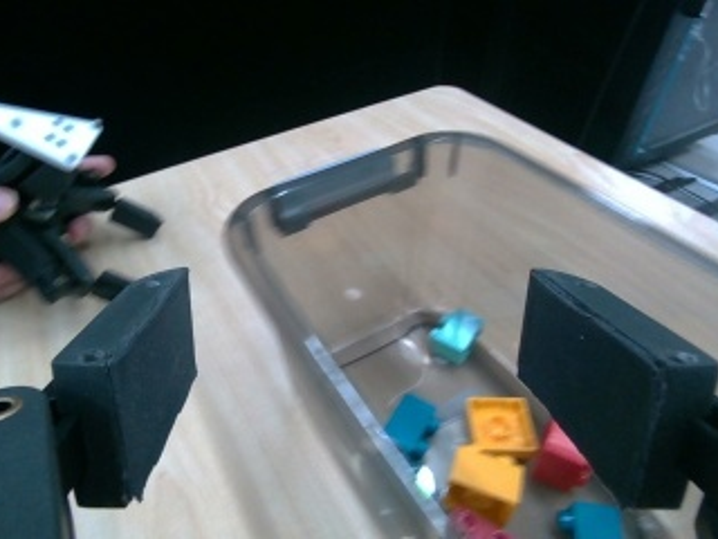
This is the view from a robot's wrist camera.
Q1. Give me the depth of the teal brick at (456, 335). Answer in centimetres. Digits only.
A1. 32

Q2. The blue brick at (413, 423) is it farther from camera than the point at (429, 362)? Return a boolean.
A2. False

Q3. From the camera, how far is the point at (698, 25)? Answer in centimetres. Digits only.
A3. 135

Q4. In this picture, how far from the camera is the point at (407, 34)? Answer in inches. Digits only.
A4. 50

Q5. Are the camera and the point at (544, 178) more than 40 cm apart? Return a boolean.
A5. False

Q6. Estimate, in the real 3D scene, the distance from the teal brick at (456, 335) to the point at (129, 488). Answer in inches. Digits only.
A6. 10

